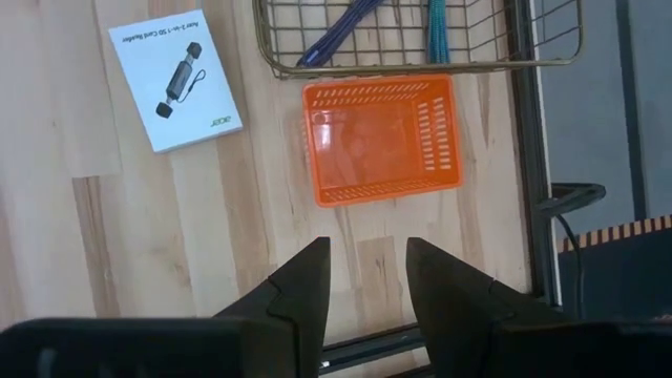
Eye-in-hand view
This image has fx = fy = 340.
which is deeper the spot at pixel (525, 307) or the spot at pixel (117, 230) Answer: The spot at pixel (117, 230)
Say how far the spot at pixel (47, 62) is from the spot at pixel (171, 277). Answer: 0.228m
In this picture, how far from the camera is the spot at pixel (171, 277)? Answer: 0.335m
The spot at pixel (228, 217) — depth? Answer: 0.347m
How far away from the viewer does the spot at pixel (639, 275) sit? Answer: 1.475m
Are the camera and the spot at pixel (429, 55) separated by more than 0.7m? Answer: No
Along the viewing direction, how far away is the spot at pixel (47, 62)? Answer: 0.307m
